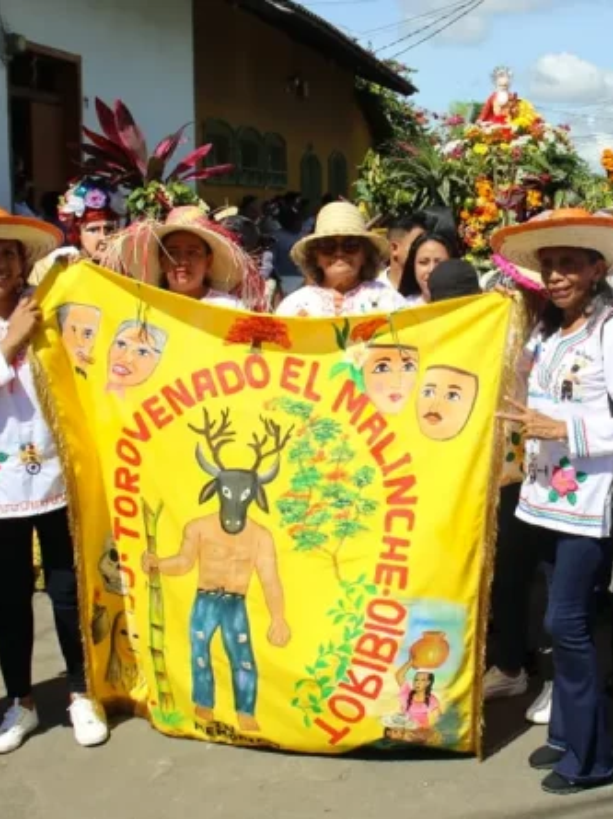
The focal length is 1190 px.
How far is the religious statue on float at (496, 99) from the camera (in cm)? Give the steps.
Endpoints: (506, 66), (485, 125)
Physical size ≈ 36.3 cm
Size in pixels = √((506 - 485)² + (125 - 66)²) = 63 px
Distance from the camera = focal length · physical size / size in pixels = 1190 · 36.3 / 63 = 685.7 cm
